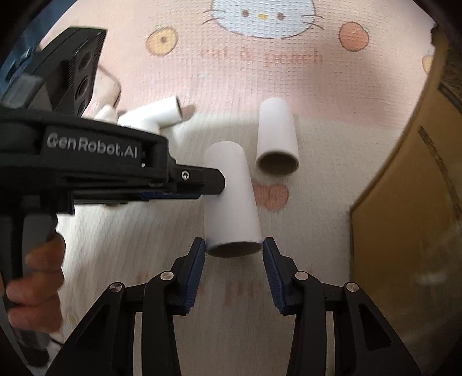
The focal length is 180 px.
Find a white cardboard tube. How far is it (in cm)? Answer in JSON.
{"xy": [231, 222], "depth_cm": 13.3}
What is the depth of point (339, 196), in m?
0.20
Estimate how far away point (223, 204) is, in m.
0.14
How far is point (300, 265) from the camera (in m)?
0.17
